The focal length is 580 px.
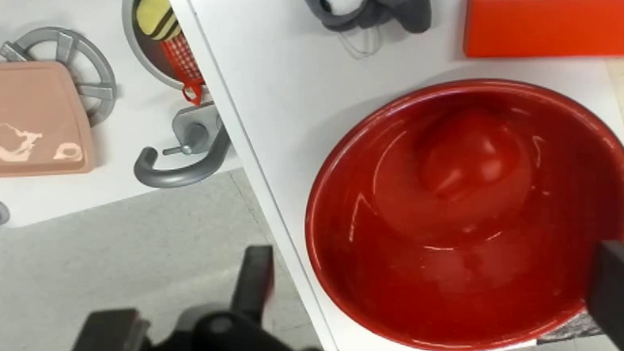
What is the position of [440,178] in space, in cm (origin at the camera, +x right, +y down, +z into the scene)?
(6.6, 0.2, 29.8)

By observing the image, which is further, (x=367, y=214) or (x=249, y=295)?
(x=367, y=214)

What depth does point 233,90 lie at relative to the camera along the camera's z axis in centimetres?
30.8

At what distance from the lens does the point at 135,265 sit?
4.742ft

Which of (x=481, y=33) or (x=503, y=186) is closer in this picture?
(x=481, y=33)

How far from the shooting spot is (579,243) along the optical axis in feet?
0.98

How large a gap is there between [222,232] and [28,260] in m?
0.52

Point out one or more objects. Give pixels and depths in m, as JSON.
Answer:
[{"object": "red bowl", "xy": [456, 307], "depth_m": 0.321}, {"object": "red rectangular block", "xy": [571, 23], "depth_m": 0.266}]

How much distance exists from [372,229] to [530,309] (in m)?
0.10

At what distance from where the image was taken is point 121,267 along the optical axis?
1.46 m

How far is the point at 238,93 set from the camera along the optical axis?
0.31m

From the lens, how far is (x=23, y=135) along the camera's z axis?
75.0 centimetres

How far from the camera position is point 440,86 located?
24.8 cm

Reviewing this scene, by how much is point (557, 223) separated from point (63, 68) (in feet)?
1.97

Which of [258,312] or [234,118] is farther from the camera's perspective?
[234,118]

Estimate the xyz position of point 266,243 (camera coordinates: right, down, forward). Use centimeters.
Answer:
(-10.7, 16.1, 137.2)

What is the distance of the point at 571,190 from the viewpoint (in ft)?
0.97

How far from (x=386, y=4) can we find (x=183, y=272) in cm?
127.0
